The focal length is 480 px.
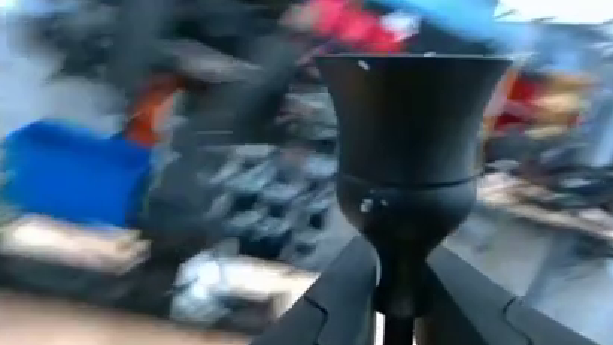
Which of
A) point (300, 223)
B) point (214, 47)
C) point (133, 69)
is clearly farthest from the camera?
point (300, 223)

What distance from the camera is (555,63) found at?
4474 mm

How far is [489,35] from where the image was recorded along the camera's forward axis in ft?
14.69

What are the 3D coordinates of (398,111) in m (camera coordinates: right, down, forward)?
(0.015, -0.010, 0.077)

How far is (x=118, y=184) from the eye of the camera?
7.611 feet

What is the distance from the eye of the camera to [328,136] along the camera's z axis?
0.29m

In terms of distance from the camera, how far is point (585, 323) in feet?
10.39

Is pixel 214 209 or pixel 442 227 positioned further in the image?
pixel 214 209

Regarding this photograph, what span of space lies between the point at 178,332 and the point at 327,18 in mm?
1767

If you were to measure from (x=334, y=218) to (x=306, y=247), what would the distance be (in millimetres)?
194

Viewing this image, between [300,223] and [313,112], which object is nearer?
[313,112]

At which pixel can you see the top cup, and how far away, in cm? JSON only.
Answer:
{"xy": [415, 111], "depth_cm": 7.7}

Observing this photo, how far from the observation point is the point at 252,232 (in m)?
2.27

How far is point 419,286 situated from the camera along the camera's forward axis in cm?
8.5

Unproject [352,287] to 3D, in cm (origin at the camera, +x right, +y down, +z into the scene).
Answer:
(0.8, 1.8, 7.7)

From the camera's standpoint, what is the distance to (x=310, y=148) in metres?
0.31

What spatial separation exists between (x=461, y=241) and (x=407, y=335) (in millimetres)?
3979

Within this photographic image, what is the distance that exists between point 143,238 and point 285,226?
1768mm
